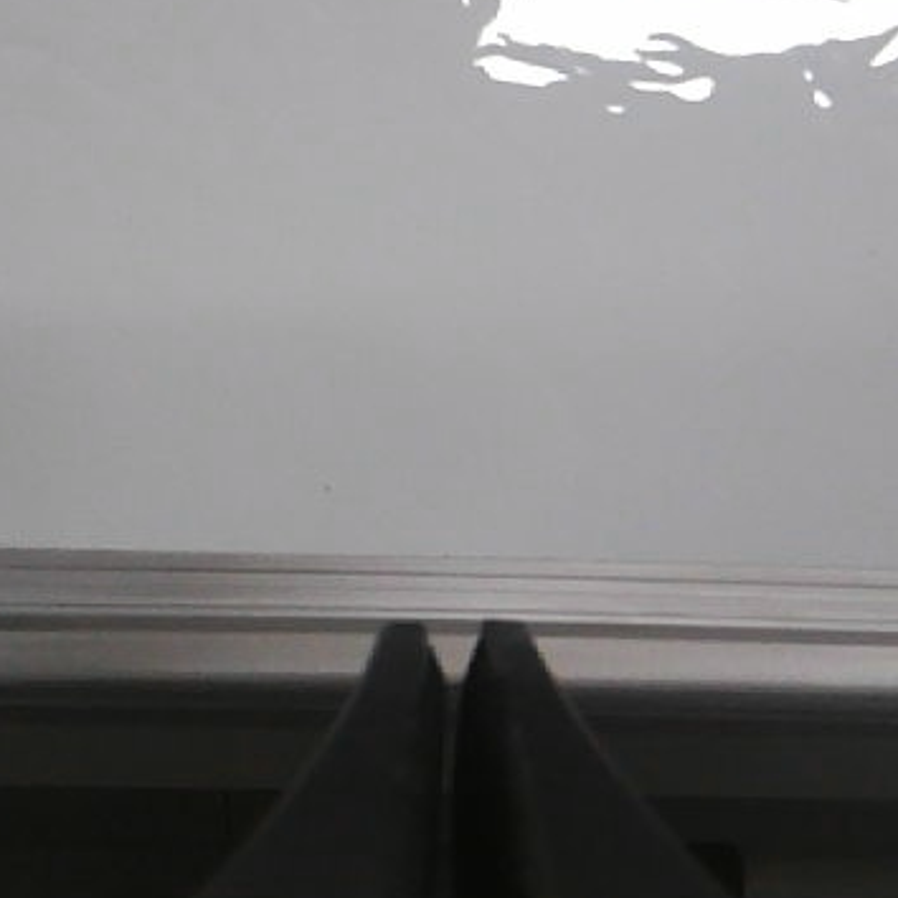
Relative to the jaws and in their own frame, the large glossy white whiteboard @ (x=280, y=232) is 0.026 meters to the left, 0.022 meters up and 0.090 meters forward.
